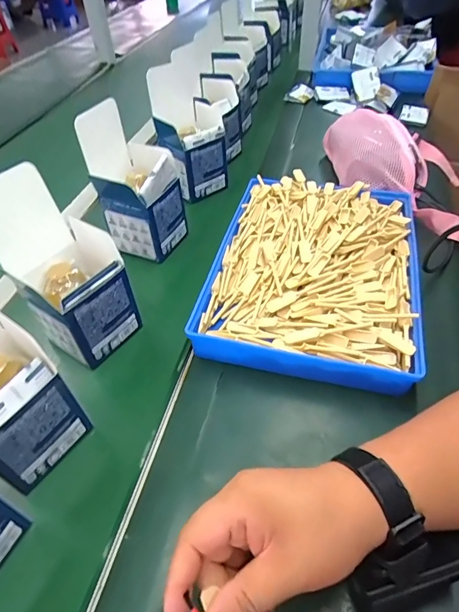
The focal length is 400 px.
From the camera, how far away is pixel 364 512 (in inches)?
9.72

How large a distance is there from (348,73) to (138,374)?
811mm

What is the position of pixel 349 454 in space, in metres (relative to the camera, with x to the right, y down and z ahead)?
(0.088, 0.108, 0.293)

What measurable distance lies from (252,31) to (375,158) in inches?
21.18

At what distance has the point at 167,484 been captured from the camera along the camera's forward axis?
1.141 ft

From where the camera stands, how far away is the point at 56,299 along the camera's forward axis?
40.4cm

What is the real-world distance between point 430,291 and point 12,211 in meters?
0.46

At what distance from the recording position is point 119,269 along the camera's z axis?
409mm

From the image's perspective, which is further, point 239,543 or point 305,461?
point 305,461

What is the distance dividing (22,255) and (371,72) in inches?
32.14

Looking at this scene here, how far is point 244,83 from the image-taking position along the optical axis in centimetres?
80.4

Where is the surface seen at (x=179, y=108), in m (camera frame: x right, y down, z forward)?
(-0.081, -0.318, 0.646)

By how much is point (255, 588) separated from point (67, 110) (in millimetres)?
1117

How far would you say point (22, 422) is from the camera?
1.025 ft

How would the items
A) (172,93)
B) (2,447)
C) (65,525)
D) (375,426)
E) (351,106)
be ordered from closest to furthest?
(2,447) → (65,525) → (375,426) → (172,93) → (351,106)

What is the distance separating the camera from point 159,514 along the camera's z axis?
13.11 inches

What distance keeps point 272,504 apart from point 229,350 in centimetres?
18.2

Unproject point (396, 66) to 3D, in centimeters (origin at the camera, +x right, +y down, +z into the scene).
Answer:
(36.7, -52.6, 88.0)

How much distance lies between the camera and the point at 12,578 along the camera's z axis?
317mm

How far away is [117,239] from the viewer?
0.56 meters

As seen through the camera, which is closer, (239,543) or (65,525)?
(239,543)

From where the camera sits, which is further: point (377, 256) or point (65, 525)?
point (377, 256)

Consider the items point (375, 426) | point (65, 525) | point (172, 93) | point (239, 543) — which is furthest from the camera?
point (172, 93)
